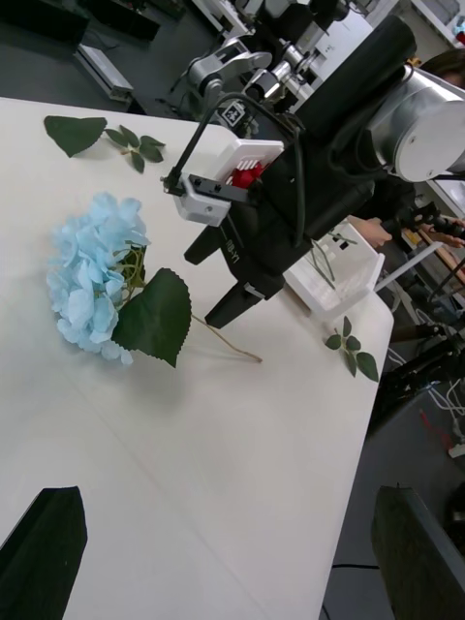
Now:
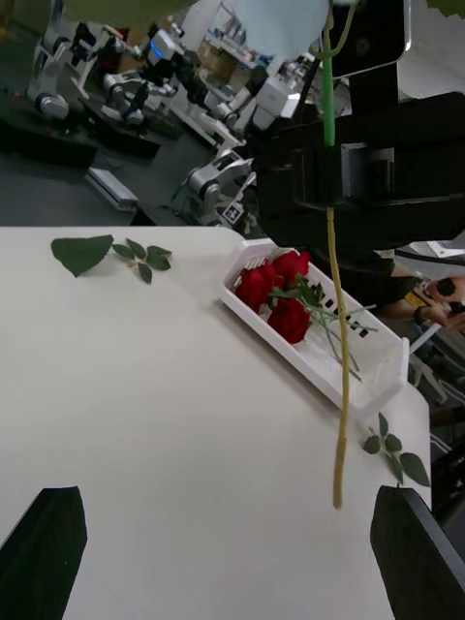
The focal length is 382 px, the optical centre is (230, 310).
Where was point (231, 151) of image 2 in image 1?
[237, 41]
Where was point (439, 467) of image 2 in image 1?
[393, 375]
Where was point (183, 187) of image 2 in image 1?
[183, 79]
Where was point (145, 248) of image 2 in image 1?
[139, 137]
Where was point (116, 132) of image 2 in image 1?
[110, 1]
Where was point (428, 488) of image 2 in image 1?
[376, 383]
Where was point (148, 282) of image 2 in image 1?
[140, 172]
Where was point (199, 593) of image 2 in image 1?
[170, 423]
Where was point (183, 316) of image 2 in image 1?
[172, 208]
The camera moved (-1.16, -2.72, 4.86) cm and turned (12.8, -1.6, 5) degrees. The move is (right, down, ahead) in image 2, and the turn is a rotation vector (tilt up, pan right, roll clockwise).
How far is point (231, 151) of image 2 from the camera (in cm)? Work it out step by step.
Same point in image 1: (237, 41)
Lens distortion: too large to triangulate
Depth by eye ≈ 224.4 cm
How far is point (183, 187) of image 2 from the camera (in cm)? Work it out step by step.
Same point in image 1: (183, 79)
Lens distortion: small
Corrected for the turn = (183, 79) rotated by (-12.8, 1.6, -5) degrees = (183, 188)
Disparity in y = 188 - 187 = 1 px, too small to triangulate
Depth by eye ≈ 377.0 cm
